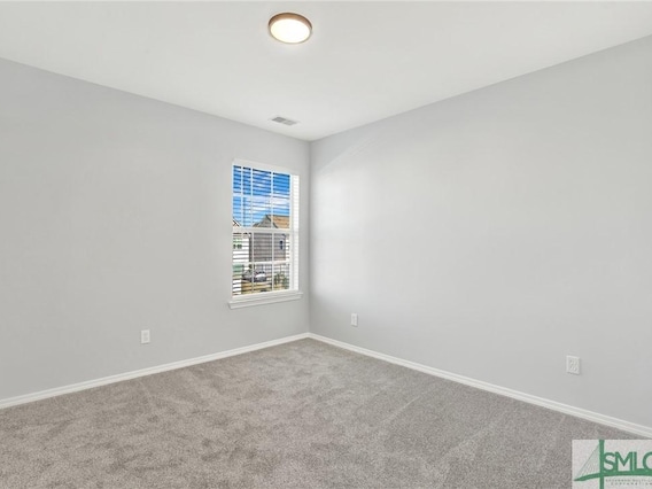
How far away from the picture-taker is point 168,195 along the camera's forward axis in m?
3.41

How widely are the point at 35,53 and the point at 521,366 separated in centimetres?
425

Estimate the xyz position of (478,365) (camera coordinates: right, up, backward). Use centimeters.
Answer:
(129, -102, -308)

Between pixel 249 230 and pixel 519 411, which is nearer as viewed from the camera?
pixel 519 411

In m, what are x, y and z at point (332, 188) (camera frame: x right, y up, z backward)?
(0.07, 0.67, -4.36)

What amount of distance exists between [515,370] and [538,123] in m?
1.91

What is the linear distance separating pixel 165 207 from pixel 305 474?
2579 millimetres

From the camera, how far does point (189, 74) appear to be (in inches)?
111

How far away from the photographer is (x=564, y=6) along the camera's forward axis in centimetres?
204

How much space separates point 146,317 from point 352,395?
77.4 inches

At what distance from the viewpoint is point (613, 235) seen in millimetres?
2433

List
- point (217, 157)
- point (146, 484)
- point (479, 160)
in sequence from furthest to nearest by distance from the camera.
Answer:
point (217, 157) → point (479, 160) → point (146, 484)

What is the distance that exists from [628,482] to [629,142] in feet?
6.53

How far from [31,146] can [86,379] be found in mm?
1872

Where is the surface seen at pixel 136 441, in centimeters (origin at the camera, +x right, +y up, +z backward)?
(-114, -118, -216)

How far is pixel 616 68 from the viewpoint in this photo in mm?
2429

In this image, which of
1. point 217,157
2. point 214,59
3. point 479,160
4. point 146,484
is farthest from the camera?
point 217,157

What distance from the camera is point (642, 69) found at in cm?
234

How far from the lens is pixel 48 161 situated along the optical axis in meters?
2.77

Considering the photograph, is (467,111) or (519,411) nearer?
(519,411)

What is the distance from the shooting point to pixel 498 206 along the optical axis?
9.74 ft

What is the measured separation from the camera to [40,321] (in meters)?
2.75
